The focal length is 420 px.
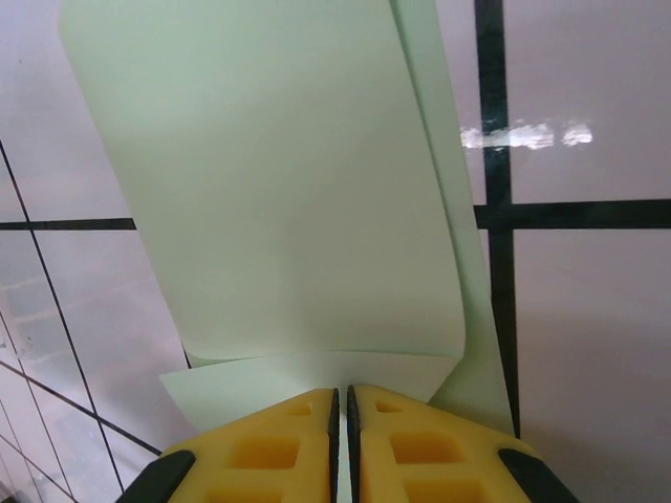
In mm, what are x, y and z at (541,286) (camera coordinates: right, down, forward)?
(32, 5, 65)

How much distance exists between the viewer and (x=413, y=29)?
6.4cm

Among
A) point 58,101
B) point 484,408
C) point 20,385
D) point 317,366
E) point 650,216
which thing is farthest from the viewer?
point 20,385

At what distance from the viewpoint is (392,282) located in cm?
8.0

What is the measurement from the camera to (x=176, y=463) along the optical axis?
60 millimetres

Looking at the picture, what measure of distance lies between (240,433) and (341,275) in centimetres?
3.6

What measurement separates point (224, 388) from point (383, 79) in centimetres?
10.1

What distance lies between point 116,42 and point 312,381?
0.332 ft

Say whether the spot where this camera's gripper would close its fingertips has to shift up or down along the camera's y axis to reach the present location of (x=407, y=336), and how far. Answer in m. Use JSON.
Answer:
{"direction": "up", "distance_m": 0.018}

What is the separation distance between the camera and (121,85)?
0.111m

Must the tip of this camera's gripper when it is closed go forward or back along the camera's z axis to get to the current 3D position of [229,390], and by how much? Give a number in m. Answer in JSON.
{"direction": "forward", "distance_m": 0.034}

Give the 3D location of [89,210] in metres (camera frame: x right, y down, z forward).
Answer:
(-0.086, -0.016, 0.144)

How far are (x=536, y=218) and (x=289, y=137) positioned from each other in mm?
49

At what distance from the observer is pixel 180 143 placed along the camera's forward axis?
0.342ft

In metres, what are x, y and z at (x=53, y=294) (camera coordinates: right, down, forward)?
(-0.131, 0.018, 0.191)

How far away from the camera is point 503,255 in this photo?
6.7 cm

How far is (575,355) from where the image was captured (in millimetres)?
65

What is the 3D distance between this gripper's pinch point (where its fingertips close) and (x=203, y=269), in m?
0.054

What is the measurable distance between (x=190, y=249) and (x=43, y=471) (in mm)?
331

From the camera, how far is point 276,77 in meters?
0.081

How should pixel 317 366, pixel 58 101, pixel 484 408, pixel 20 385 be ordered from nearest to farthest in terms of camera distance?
pixel 484 408 < pixel 317 366 < pixel 58 101 < pixel 20 385

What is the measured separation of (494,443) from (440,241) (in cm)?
3.3

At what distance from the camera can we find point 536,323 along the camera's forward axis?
0.219 feet

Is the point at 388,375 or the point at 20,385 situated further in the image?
the point at 20,385

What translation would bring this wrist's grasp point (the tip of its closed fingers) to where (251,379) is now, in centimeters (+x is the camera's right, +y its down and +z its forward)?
(-2.6, 0.1, 2.5)

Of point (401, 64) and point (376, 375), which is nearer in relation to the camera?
point (401, 64)

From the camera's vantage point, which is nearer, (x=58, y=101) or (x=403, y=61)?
(x=403, y=61)
